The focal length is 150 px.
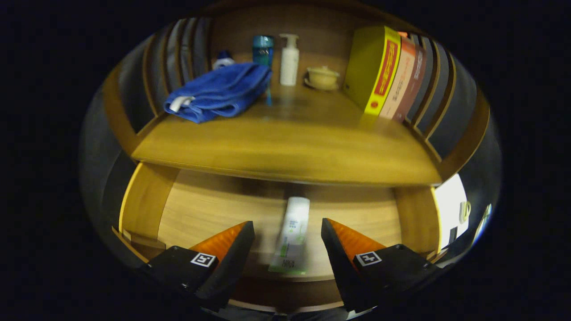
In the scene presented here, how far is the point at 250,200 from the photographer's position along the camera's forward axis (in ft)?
0.81

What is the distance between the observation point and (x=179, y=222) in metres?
0.20

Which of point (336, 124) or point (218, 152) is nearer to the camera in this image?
point (218, 152)

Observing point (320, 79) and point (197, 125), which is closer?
point (197, 125)

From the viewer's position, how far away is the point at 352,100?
0.31m

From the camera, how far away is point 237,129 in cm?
19.3

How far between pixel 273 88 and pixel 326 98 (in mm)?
138

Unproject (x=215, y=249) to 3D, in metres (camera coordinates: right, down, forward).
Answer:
(-0.055, 0.071, 0.081)

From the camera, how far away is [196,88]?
186mm

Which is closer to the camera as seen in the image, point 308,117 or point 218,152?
point 218,152

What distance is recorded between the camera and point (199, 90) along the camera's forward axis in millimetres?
182

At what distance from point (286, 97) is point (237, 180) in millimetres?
222

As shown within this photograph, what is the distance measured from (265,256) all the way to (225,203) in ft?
0.42

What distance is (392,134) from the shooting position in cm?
21.5

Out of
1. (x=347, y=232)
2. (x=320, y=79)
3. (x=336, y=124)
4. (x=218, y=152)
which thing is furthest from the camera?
(x=320, y=79)

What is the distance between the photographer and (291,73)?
0.32m

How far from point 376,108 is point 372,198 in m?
0.22

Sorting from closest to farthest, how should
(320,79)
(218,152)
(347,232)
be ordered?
1. (347,232)
2. (218,152)
3. (320,79)

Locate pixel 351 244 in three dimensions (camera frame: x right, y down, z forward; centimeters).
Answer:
(4.8, 6.9, 9.1)

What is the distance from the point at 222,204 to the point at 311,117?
0.23m

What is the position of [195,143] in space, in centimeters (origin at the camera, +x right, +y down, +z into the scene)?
(-13.2, -3.7, 17.2)

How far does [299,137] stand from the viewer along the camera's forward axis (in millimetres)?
188

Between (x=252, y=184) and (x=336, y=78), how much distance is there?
1.193 ft
